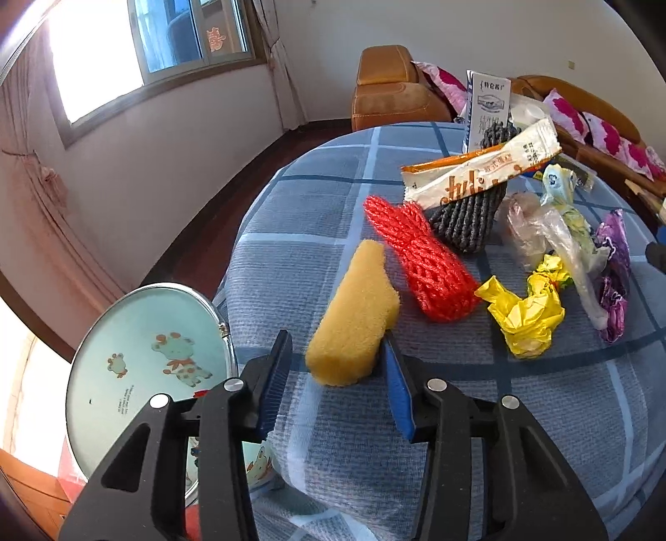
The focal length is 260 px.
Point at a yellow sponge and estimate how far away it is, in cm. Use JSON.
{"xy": [364, 307], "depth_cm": 12.0}
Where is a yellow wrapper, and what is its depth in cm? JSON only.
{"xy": [528, 322], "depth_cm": 10.0}
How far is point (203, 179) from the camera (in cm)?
134.3
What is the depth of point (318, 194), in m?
0.255
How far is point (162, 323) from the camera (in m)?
0.243
